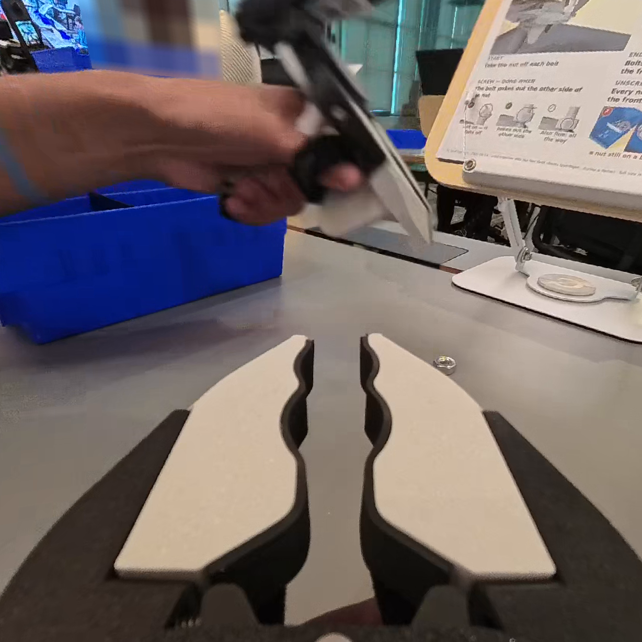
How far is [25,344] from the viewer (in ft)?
1.21

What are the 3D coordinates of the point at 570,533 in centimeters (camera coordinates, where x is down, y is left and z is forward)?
(3.5, -4.1, 6.3)

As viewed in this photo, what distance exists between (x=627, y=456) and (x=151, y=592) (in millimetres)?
292

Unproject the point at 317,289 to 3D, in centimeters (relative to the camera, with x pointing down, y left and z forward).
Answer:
(-3.1, 0.3, 49.4)

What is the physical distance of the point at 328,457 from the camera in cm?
24.7

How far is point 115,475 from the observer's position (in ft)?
0.25

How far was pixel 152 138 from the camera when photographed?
30.1 cm

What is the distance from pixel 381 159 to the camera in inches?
9.86

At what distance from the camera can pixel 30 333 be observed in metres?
0.36

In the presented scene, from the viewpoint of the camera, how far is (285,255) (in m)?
0.61

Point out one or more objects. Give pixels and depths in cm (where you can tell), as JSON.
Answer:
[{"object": "blue bin", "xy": [119, 260], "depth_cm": 38.5}, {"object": "white stand", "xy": [570, 298], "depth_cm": 45.7}, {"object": "nut", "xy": [444, 364]}]

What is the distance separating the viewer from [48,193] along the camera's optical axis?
0.995 feet

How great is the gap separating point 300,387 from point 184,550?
0.151 feet
